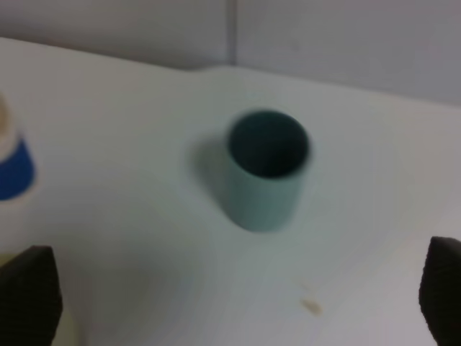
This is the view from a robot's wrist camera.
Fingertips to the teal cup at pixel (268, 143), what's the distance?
Roughly 26.9 cm

